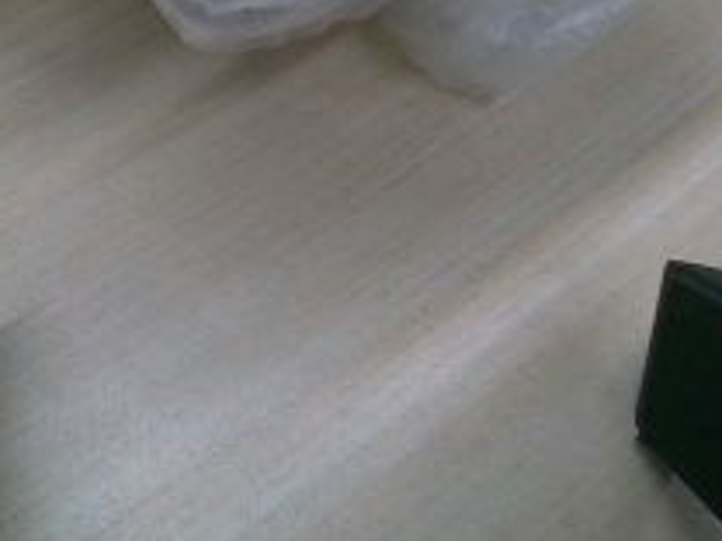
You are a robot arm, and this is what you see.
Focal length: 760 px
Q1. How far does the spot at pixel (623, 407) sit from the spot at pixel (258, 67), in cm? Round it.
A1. About 8 cm apart.

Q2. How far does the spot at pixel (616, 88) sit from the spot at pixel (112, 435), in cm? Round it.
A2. About 10 cm apart.

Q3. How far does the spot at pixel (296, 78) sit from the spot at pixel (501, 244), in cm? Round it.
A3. About 5 cm apart.

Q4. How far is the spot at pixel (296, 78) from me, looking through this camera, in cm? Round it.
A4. 13 cm, roughly.

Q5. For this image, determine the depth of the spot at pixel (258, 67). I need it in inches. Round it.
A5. That's 5 in.

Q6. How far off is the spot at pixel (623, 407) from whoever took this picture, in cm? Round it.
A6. It's about 12 cm away.

